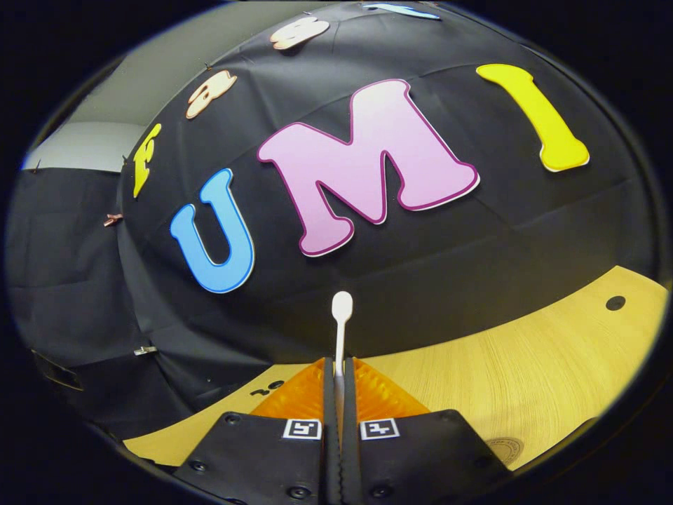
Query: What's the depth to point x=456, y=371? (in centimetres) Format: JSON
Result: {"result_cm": 29.5}
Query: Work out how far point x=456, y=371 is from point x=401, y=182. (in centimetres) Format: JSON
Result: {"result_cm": 37.7}
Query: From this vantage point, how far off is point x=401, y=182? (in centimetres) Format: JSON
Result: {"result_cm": 34.4}
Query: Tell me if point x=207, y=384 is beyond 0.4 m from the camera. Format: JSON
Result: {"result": true}
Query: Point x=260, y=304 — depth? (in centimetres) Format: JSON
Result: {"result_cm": 51.4}
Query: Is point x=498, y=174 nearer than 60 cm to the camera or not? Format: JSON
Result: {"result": true}
